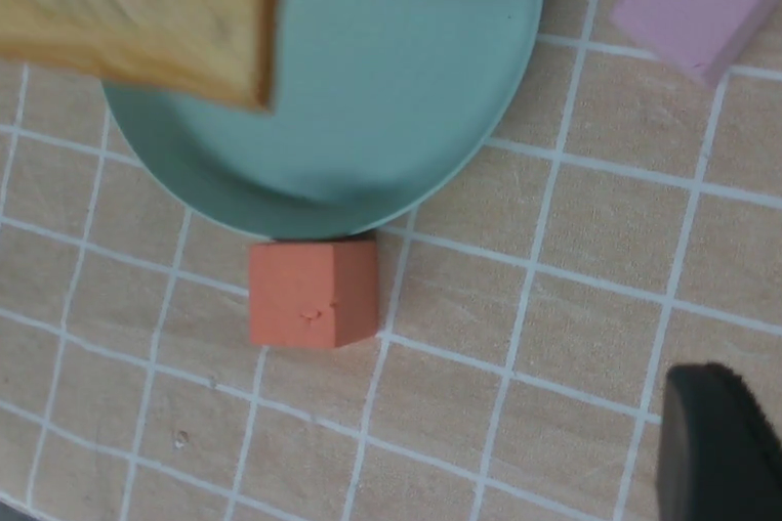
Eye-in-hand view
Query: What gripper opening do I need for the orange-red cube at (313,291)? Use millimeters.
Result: About 48 millimeters, judging by the image.
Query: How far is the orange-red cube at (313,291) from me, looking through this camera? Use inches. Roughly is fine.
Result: About 13 inches.
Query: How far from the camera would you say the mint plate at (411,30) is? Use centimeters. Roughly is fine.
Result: Somewhere near 34 centimeters.
